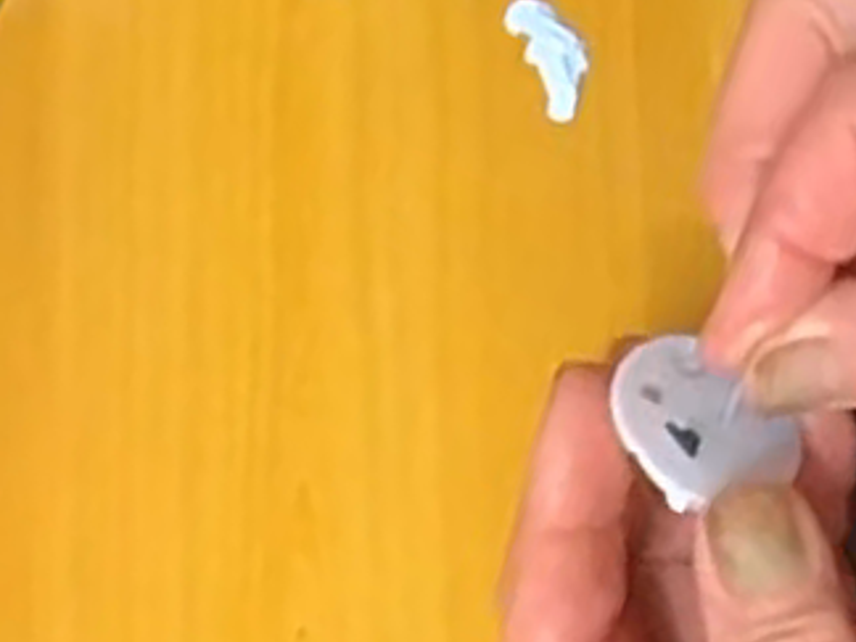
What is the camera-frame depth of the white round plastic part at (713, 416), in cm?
29.2
